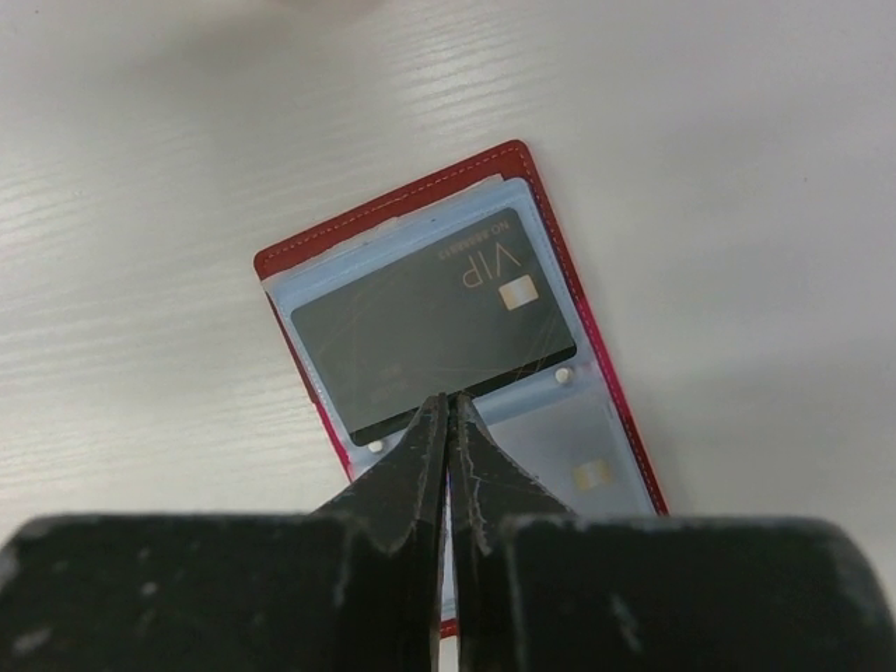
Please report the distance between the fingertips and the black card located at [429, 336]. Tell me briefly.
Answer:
The fingertips are 61 mm from the black card located at [429, 336].
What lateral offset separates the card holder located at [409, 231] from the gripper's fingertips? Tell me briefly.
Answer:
13 mm to the left, roughly.
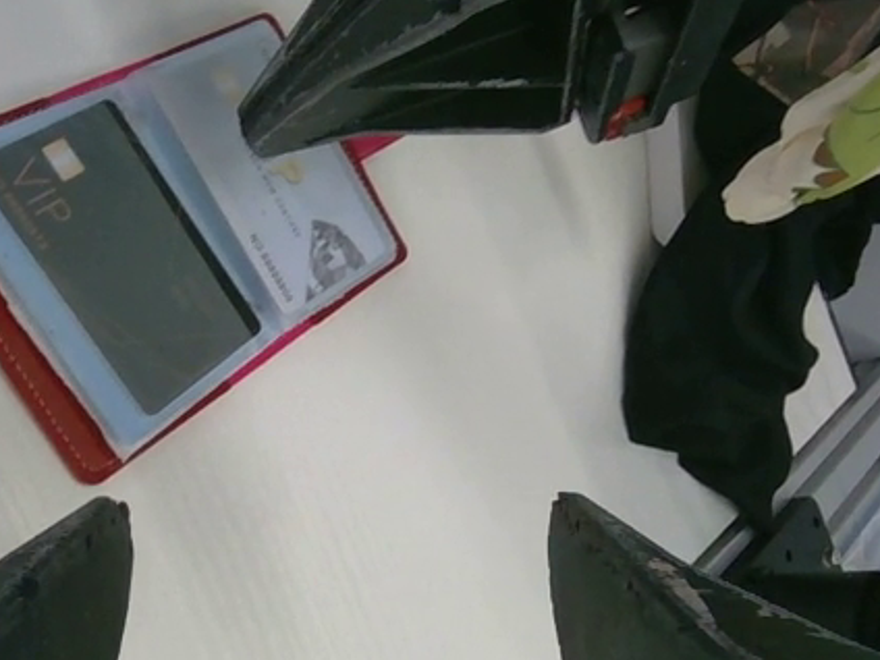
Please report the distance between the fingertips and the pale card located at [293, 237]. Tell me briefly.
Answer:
The fingertips are 173 mm from the pale card located at [293, 237].
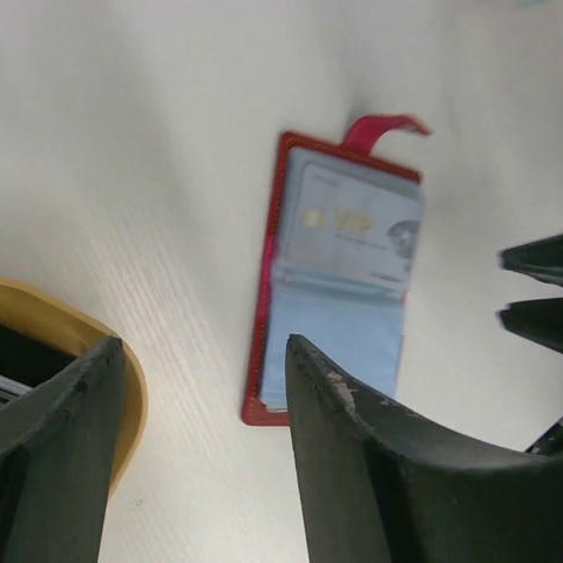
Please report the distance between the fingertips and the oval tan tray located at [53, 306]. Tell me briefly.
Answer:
The fingertips are 97 mm from the oval tan tray located at [53, 306].
